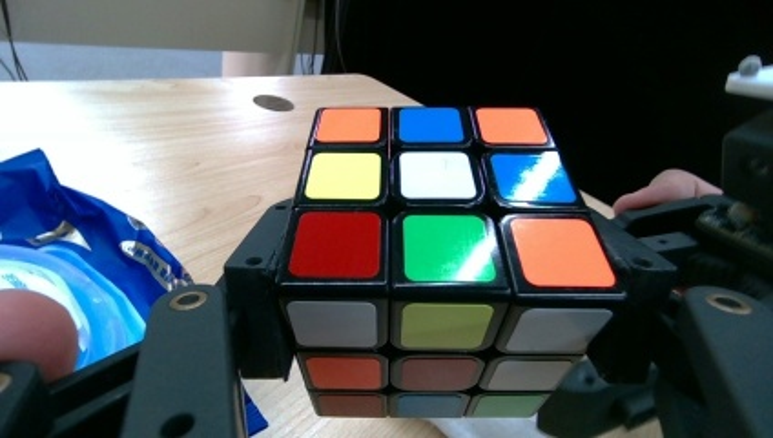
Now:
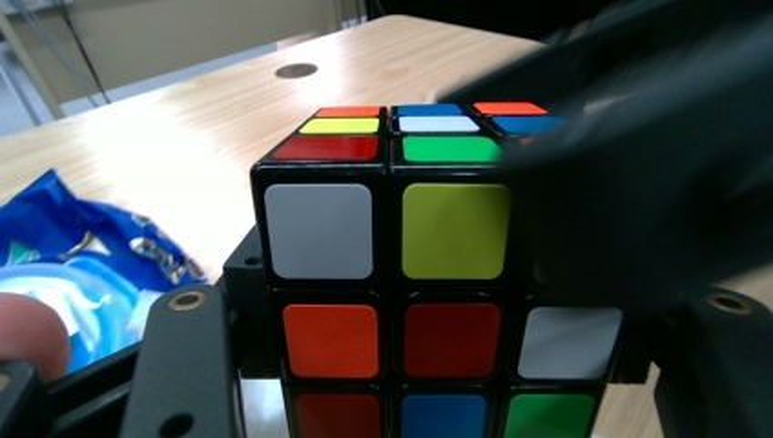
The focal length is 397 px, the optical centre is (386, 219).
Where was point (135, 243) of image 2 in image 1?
[126, 245]
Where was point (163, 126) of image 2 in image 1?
[134, 123]
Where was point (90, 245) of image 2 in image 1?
[69, 236]
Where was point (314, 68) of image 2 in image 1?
[290, 105]
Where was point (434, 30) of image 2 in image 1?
[399, 100]
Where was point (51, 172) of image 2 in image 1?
[40, 152]
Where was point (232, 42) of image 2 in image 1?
[179, 38]
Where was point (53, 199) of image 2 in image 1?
[41, 182]
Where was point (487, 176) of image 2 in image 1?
moved
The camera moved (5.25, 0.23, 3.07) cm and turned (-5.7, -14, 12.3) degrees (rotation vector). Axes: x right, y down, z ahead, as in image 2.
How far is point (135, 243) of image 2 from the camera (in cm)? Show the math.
In image 1: (126, 245)
Lens distortion: small
With the camera's turn undone = (126, 245) rotated by (5.7, 14, -12.3) degrees = (254, 244)
Parallax in x = 254 - 135 = 119 px
Pixels from centre = 254 - 386 = -132 px
Depth = (focal length × move right - pixels from centre × move ahead) / parallax = (397 × 5.25 - (-132) × 3.07) / 119 = (2084.25 - (-405.24)) / 119 = 2489.49 / 119 = 20.9 cm
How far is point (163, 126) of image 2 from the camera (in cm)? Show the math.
In image 1: (134, 123)
Lens distortion: small
With the camera's turn undone = (134, 123) rotated by (5.7, 14, -12.3) degrees = (233, 136)
Parallax in x = 233 - 163 = 70 px
Pixels from centre = 233 - 386 = -153 px
Depth = (focal length × move right - pixels from centre × move ahead) / parallax = (397 × 5.25 - (-153) × 3.07) / 70 = (2084.25 - (-469.71)) / 70 = 2553.96 / 70 = 36.5 cm
